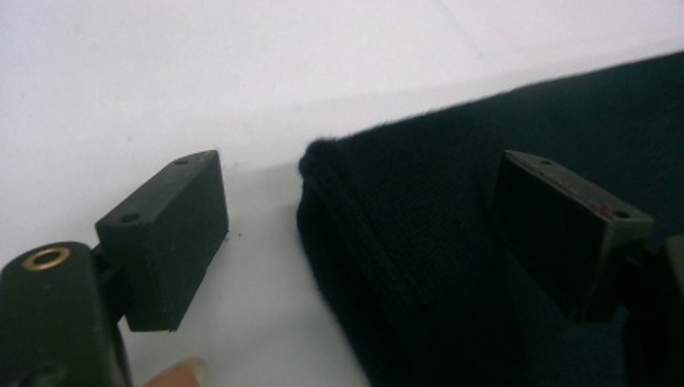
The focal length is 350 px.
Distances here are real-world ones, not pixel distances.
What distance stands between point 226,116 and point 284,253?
0.055 metres

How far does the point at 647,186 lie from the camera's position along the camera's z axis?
0.144 m

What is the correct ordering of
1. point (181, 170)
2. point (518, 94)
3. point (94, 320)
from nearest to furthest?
point (94, 320), point (181, 170), point (518, 94)

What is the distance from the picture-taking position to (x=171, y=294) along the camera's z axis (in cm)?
7.2

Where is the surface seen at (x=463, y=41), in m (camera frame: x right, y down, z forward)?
(0.063, -0.080, 0.182)

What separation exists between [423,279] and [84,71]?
132 millimetres

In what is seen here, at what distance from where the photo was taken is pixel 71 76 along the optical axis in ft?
0.391

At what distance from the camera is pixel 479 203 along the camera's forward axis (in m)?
0.100

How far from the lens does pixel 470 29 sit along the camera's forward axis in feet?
0.617

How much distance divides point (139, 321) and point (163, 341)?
2.0 cm

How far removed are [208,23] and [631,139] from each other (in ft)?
0.626

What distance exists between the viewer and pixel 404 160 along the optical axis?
0.096 metres

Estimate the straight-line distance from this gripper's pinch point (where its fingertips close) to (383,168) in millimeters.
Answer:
17

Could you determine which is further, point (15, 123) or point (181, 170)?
point (15, 123)

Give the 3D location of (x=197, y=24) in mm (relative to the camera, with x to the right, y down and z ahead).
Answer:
(-60, -70, 144)

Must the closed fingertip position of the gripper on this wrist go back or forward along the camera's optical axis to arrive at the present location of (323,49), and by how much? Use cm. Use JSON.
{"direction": "forward", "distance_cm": 4.6}

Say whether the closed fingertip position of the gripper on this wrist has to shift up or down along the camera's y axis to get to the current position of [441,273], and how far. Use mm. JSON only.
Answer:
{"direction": "down", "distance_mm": 24}

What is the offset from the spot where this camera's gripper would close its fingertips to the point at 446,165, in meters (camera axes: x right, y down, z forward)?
(0.025, -0.004, -0.008)

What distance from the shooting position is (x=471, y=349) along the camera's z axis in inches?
3.23

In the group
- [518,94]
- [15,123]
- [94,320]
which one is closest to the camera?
[94,320]

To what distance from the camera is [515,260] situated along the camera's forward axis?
9.7 cm

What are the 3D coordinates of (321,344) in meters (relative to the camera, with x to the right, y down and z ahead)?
(-0.006, 0.042, 0.097)

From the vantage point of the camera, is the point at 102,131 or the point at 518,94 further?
the point at 518,94

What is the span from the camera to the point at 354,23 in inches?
6.58

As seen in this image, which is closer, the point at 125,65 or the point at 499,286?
the point at 499,286

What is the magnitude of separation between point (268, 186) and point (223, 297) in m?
0.038

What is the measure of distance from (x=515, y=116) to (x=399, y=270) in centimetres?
8.1
